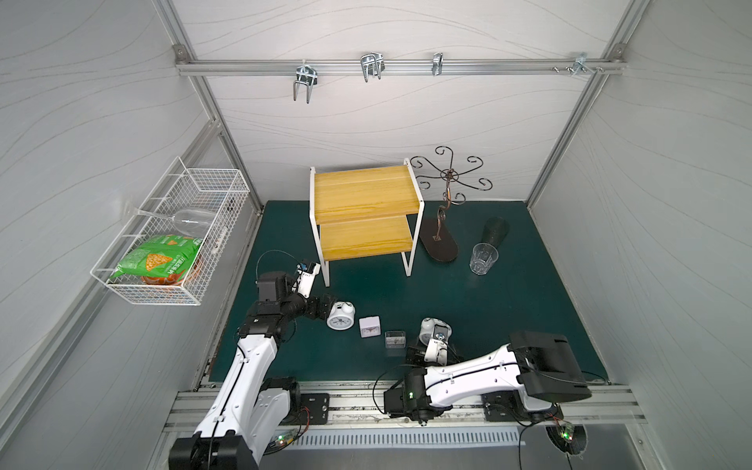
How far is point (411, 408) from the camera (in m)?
0.533
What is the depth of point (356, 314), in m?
0.882
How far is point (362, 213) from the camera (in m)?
0.753
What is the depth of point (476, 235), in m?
1.057
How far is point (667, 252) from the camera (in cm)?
67.7
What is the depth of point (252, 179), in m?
1.153
